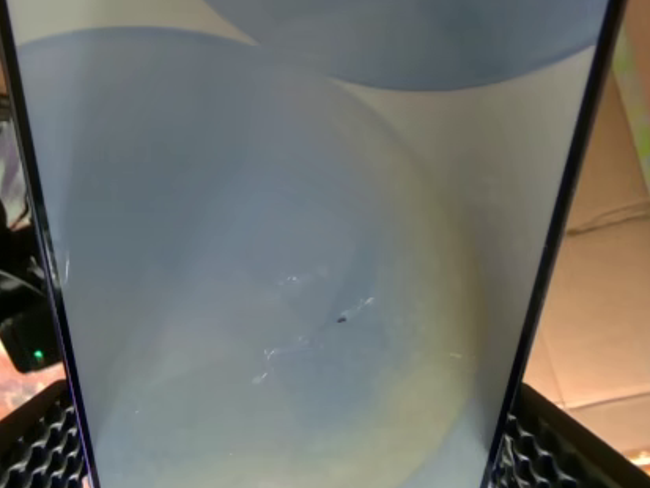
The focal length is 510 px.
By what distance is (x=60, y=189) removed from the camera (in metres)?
0.067

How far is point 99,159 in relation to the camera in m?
0.066

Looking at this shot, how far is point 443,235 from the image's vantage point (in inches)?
2.92

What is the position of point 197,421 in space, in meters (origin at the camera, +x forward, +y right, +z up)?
(0.087, -0.022, -0.030)

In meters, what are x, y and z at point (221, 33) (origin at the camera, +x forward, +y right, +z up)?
(0.060, -0.013, 0.025)

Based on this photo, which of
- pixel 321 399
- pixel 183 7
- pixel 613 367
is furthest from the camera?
pixel 613 367

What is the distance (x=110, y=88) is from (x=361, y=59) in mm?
32

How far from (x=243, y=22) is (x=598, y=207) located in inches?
37.74

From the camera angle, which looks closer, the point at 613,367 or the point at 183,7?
the point at 183,7

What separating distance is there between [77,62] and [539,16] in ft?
0.185

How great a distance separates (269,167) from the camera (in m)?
0.068

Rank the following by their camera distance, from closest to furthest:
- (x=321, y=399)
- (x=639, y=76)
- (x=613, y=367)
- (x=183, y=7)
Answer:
(x=183, y=7) → (x=321, y=399) → (x=639, y=76) → (x=613, y=367)

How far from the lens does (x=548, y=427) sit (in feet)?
0.262

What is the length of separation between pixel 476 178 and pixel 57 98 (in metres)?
0.056

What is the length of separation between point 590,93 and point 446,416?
0.180 ft

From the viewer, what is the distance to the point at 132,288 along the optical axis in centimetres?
7.5

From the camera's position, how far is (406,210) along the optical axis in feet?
0.237

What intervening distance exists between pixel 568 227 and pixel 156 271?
0.946 meters

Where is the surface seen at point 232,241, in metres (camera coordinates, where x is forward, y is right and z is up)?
(0.072, -0.013, 0.000)

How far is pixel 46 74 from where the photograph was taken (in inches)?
2.40

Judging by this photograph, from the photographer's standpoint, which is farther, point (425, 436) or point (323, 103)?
point (425, 436)

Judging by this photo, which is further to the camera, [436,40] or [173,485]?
[173,485]

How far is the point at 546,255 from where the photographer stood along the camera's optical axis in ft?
0.253
